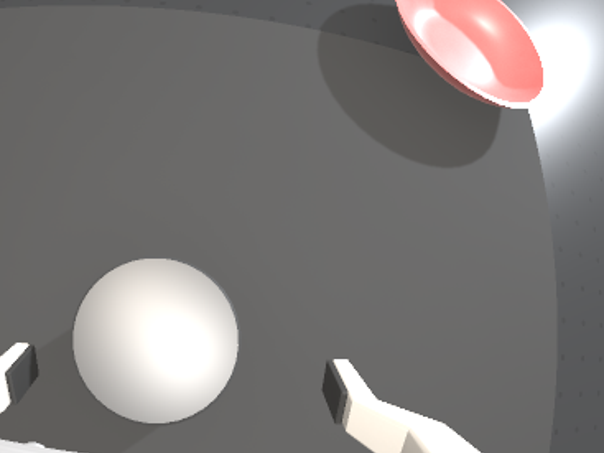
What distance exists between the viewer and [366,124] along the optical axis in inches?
7.13

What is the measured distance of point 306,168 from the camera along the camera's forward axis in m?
0.166

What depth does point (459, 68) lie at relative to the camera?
206 millimetres

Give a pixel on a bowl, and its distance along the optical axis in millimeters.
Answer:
(471, 38), 219 millimeters

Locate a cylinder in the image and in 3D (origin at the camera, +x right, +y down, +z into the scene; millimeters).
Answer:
(155,340), at (-36, 29, 97)

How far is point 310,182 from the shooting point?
16.5cm

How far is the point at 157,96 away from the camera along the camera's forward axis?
0.525 ft

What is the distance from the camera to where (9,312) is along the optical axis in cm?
12.0

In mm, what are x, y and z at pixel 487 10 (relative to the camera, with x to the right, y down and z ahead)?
(119, -130, 218)

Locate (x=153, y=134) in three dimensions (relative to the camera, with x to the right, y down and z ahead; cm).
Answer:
(-5.7, -3.7, 15.4)

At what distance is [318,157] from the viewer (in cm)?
16.9

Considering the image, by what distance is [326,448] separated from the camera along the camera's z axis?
0.135m
